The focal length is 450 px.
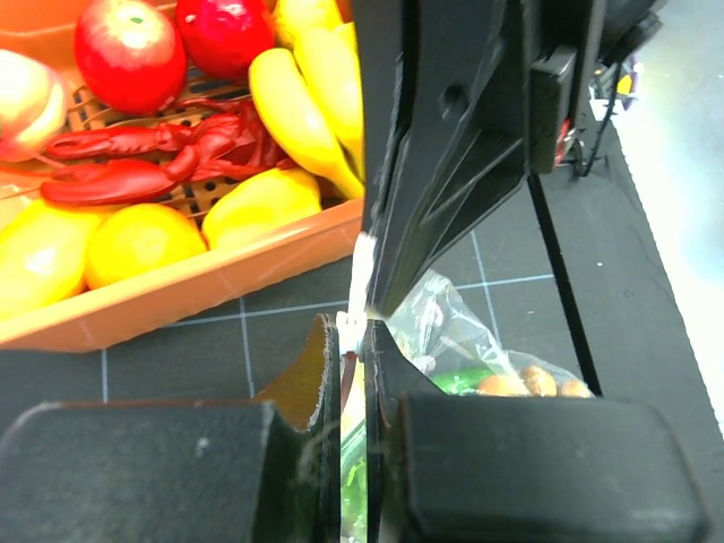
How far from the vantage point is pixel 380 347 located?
0.377ft

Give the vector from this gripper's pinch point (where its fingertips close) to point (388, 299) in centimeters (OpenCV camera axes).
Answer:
(1.2, -0.9, 0.9)

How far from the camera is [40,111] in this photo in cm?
31.6

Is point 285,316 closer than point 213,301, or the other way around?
point 213,301

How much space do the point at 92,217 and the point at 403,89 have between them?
0.253 meters

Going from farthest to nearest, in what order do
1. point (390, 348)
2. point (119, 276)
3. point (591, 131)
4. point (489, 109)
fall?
1. point (591, 131)
2. point (119, 276)
3. point (489, 109)
4. point (390, 348)

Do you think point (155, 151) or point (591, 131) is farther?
point (591, 131)

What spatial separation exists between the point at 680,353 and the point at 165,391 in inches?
18.06

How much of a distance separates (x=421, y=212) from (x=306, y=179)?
0.598 ft

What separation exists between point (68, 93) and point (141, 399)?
253 mm

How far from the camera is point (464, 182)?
5.90 inches

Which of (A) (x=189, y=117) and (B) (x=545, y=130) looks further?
(A) (x=189, y=117)

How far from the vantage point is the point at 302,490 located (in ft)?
0.181

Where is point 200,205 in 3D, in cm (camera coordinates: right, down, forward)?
(-13.4, -5.7, 36.6)

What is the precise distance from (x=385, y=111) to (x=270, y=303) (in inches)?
10.38

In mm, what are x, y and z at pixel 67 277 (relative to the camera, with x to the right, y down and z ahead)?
(-190, 2, 282)

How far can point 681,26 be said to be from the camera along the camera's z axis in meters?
0.537

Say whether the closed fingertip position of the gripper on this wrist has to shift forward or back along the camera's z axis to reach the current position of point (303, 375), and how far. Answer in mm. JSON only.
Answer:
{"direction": "back", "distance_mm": 53}

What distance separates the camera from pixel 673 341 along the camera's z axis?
1.368 ft

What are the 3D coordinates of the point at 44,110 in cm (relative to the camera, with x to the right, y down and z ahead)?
(-23.2, -11.9, 32.0)

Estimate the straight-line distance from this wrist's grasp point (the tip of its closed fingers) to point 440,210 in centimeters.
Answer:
4.9

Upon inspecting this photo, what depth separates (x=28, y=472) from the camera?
31mm

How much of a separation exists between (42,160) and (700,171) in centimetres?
62.5

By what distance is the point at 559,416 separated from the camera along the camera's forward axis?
0.033 metres

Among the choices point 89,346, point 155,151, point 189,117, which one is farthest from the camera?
point 189,117

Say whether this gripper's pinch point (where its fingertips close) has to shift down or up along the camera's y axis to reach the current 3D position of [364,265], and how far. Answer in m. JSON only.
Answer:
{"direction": "up", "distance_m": 0.021}

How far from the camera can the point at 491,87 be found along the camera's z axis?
134 millimetres
